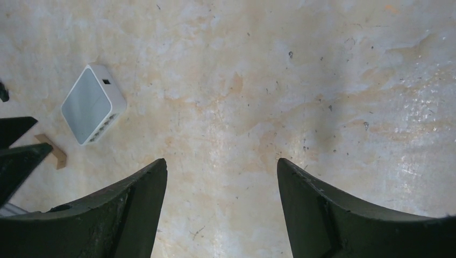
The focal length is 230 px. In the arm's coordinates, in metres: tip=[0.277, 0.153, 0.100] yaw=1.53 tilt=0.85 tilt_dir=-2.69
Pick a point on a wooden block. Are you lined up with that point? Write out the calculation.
Wooden block: at (56, 158)
Spot straight below the gripper: (265, 140)
Offset right in the image ≈ -0.355 m
Offset up in the image ≈ -0.060 m
Image right, in the arm's axes = (cos(yaw), sin(yaw)) = (cos(1.53), sin(1.53)) = (0.041, 0.999)
Image up, in the arm's axes = (-sin(yaw), cos(yaw)) = (-0.999, 0.041)
Move = offset right * image right + offset up * image up = -0.355 * (0.041, 0.999) + (-0.060) * (-0.999, 0.041) = (0.045, -0.357) m
Target = tip + move = (0.277, 0.153) + (0.045, -0.357) = (0.322, -0.204) m
Length of the move = sqrt(0.045^2 + (-0.357)^2) = 0.360 m
Lined up (within 0.02 m)? 0.360 >= 0.02, so no
